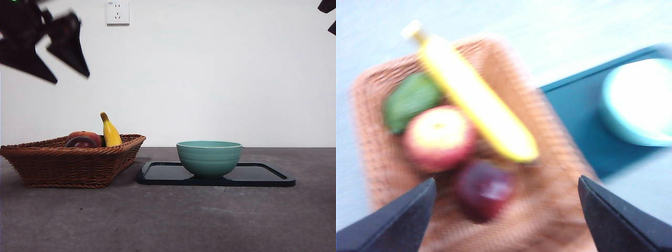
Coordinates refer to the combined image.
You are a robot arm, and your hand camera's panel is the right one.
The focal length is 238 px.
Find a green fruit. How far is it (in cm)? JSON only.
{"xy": [412, 100], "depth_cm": 27.4}
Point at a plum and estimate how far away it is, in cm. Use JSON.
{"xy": [485, 189], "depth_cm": 22.1}
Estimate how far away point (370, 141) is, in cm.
24.9
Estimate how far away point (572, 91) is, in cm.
36.4
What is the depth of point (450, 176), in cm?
28.6
